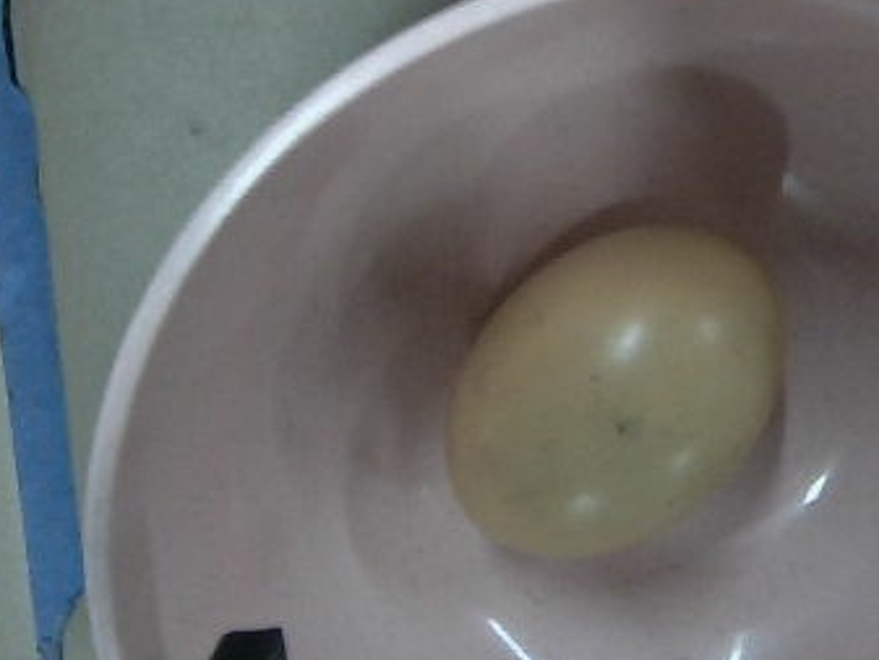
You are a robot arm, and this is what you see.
Does a leftward nudge carry the egg seen at (619, 382) toward the centre or away from the centre of the image? toward the centre
In a list sorted by increasing x-coordinate, would an object exactly at the image centre come before or after the egg seen at (619, 382)? before
